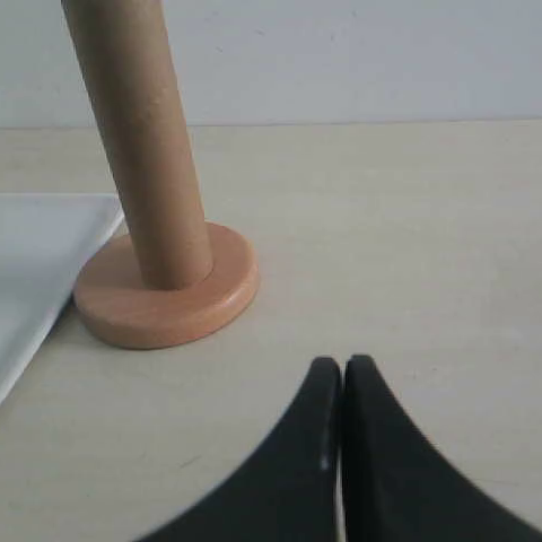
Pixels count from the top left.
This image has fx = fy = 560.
find the forward offset of the cardboard tube located at (140, 148) from the fingertips along the tool axis
In inches, please. Answer: 8.9in
Camera view: the tray located at (27, 265) left or right of the gripper? Answer: Left
left/right distance from the fingertips to the cardboard tube located at (140, 148)
In inches, please. Answer: Left 4.6in
how much up/down does the arm need to go, in the end effector's frame, to face the cardboard tube located at (140, 148) straight on
In inches, please. Answer: Up 0.5in
remaining TCP advance to the tray located at (27, 265), in inches? Answer: 12.4in
